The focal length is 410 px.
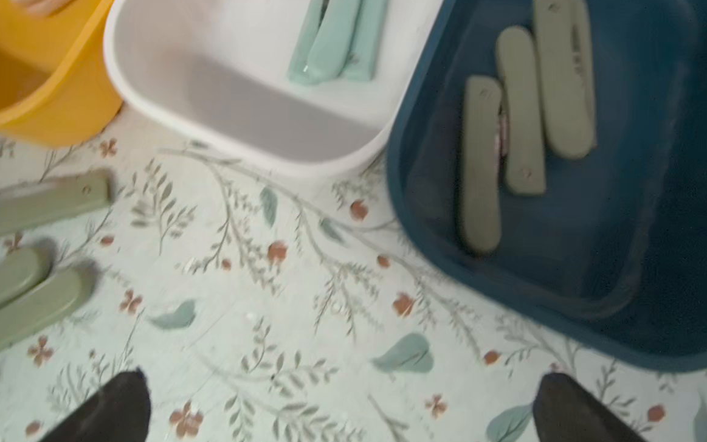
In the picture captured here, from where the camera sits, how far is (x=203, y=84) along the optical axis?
26.3cm

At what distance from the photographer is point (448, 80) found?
25.3 centimetres

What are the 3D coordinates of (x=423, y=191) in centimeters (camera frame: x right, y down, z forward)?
(4.1, -1.8, 24.6)

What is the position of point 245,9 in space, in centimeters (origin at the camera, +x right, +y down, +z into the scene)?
(-7.7, -14.0, 27.0)

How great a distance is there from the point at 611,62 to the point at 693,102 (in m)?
0.050

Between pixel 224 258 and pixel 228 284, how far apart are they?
1.5cm

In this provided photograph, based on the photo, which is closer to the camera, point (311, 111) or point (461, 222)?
point (461, 222)

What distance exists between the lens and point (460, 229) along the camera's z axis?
0.234m

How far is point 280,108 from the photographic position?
0.259 meters

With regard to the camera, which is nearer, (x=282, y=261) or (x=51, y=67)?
(x=282, y=261)

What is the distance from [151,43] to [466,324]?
23.7 centimetres

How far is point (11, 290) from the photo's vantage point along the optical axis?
0.772ft

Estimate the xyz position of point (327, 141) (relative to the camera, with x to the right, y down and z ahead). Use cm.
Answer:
(-1.7, -4.8, 25.6)

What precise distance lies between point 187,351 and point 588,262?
0.233m

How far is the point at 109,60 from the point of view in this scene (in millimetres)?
197

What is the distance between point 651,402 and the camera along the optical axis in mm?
233

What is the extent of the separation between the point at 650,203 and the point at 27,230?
0.378m

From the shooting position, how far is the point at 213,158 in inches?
10.16

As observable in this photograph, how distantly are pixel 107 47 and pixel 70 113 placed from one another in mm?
54

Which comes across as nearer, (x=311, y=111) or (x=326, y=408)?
(x=326, y=408)

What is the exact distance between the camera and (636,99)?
25.5cm
